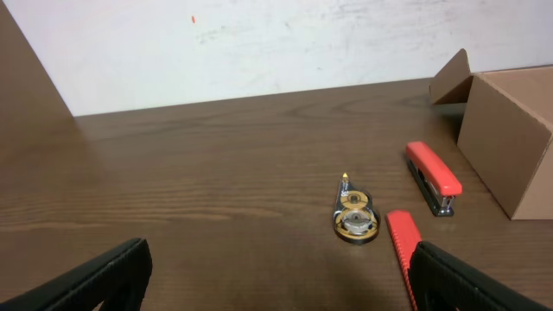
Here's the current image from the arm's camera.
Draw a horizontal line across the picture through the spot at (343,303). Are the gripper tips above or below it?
above
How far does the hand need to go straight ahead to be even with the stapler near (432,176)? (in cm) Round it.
17
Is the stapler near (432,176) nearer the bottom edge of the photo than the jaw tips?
no
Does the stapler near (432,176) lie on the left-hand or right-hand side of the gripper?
right
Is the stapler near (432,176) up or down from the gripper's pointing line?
down
